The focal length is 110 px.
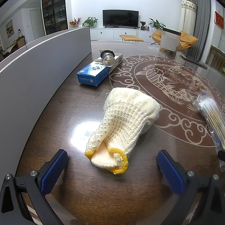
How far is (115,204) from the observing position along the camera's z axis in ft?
0.246

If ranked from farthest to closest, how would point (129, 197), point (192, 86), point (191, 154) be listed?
1. point (192, 86)
2. point (191, 154)
3. point (129, 197)

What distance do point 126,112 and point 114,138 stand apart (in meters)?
0.026

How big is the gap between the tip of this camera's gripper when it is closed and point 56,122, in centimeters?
8.6

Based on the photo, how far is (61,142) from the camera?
0.118 meters

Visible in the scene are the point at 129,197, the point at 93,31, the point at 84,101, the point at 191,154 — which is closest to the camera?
the point at 129,197

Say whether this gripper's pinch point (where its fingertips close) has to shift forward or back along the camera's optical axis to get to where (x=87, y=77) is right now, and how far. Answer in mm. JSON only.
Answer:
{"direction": "forward", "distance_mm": 48}

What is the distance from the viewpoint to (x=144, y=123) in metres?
0.098

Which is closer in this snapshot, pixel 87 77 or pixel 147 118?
pixel 147 118

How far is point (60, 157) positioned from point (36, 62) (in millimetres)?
132

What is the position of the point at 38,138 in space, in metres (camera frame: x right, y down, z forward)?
(-0.103, 0.034, 0.120)

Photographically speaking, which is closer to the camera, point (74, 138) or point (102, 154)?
point (102, 154)

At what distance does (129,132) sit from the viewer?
94 millimetres

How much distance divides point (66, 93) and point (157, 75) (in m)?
0.198

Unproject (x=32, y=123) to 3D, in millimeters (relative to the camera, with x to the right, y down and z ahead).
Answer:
(-118, 14, 126)

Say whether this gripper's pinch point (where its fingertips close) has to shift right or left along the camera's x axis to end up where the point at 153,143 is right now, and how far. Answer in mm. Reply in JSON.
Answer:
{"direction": "right", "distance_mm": 50}

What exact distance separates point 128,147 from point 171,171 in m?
0.043

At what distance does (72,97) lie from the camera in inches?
6.71

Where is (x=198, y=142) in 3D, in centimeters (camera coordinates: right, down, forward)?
(12.5, 4.1, 11.4)

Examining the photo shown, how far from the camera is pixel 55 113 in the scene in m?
0.149

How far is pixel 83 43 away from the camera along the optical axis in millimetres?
248

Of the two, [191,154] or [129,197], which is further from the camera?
[191,154]

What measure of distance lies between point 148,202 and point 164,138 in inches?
3.13

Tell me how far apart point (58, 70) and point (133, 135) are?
17.8cm

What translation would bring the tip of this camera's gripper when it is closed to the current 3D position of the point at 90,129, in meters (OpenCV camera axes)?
(-0.026, -0.024, 0.004)

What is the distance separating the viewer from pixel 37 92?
0.131m

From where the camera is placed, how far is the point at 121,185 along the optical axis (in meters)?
0.089
